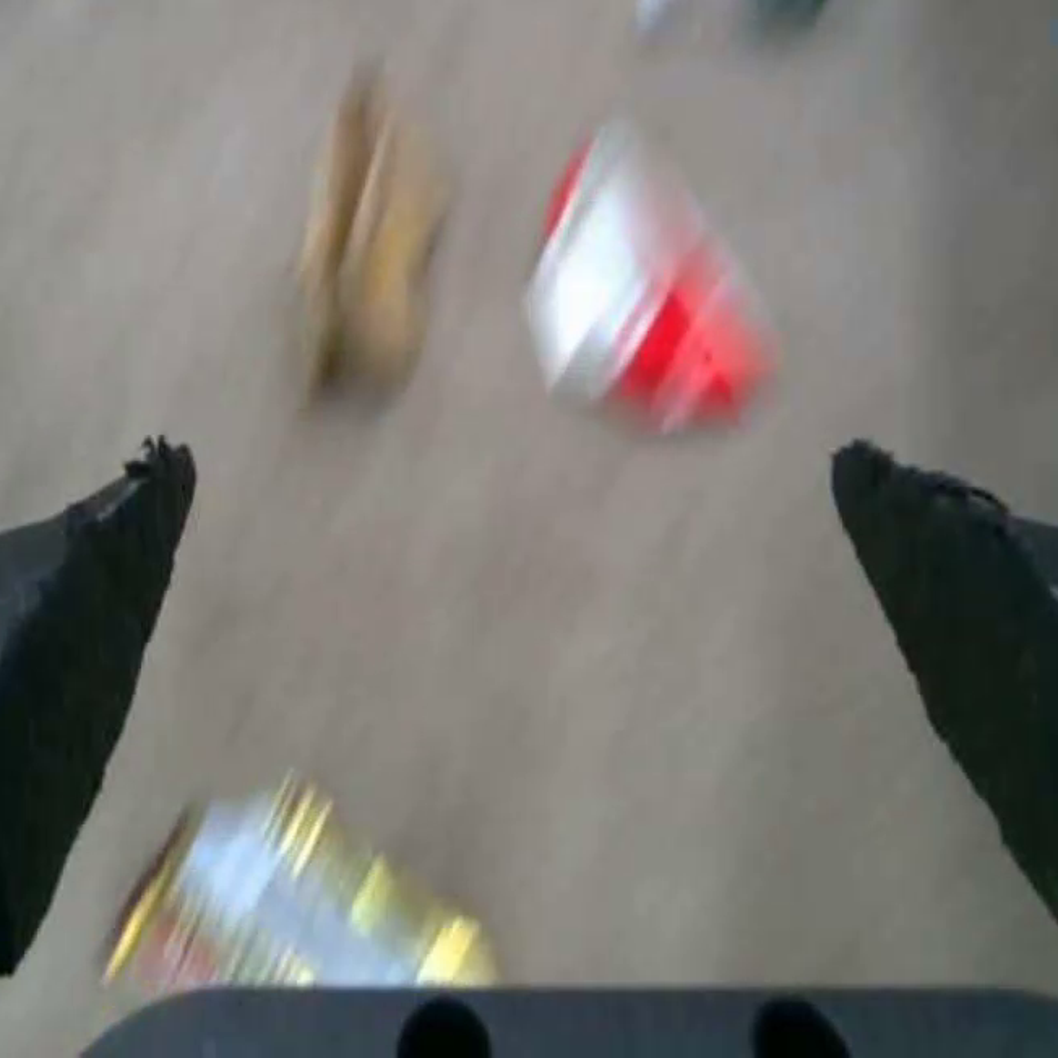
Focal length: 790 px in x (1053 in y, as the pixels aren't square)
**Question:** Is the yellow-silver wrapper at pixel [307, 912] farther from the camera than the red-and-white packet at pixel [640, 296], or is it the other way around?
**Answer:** The red-and-white packet is deeper.

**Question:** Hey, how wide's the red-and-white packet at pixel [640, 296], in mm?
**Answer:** Looks like 139 mm.

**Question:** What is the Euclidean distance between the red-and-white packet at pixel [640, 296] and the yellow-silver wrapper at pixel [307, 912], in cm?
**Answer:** Around 28.9 cm, point to point.

